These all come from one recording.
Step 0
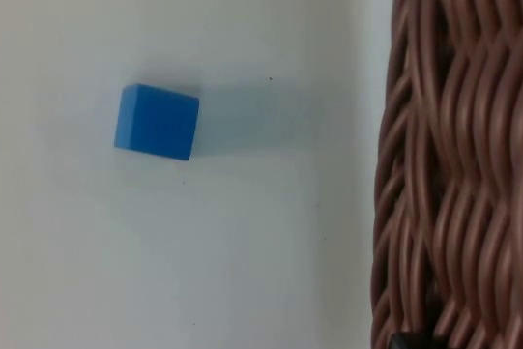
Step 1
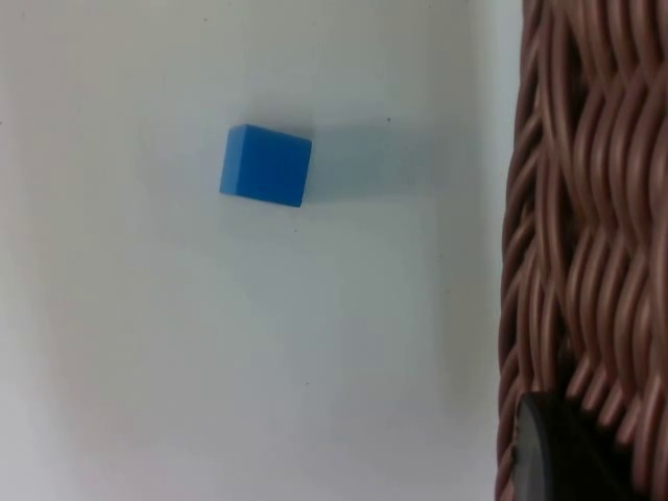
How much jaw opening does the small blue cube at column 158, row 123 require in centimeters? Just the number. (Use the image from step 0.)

4

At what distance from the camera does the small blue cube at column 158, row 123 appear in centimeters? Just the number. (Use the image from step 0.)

26

